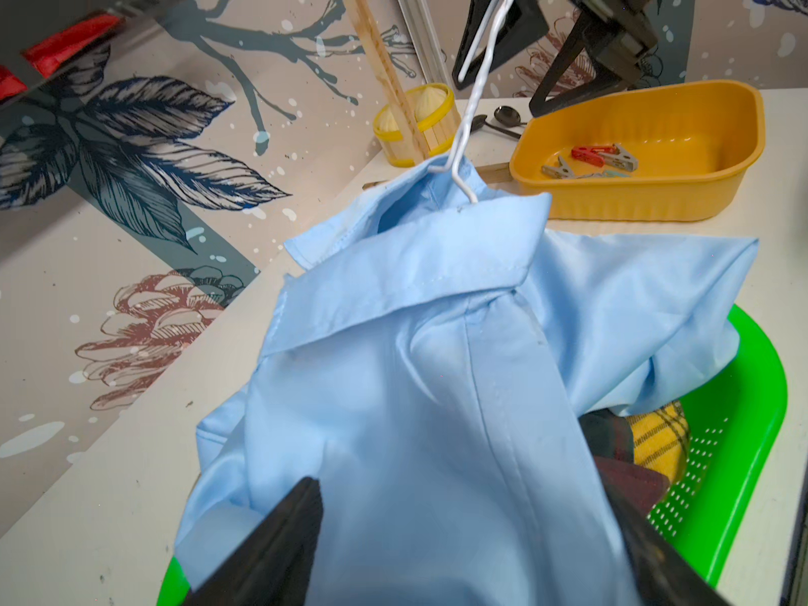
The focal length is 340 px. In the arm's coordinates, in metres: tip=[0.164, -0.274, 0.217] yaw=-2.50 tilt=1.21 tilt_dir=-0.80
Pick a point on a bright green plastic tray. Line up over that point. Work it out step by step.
Bright green plastic tray: pixel (735, 409)
Spot straight below the gripper: (541, 567)
Gap right in the picture ~ 0.124 m
Gap up in the picture ~ 0.053 m
Picture right, in the arm's axes = (cos(yaw), sin(yaw)) = (cos(-2.50), sin(-2.50)) = (-0.801, -0.598)
Picture up, in the arm's axes = (-sin(yaw), cos(yaw)) = (0.598, -0.801)
Move = gap right * picture right + gap up * picture up = 0.124 * (-0.801, -0.598) + 0.053 * (0.598, -0.801) = (-0.068, -0.117) m
Target = tip + move = (0.164, -0.274) + (-0.068, -0.117) = (0.096, -0.391) m
Distance to move = sqrt((-0.068)**2 + (-0.117)**2) = 0.135 m
Lined up to begin with (within 0.02 m)? 0.135 >= 0.02, so no
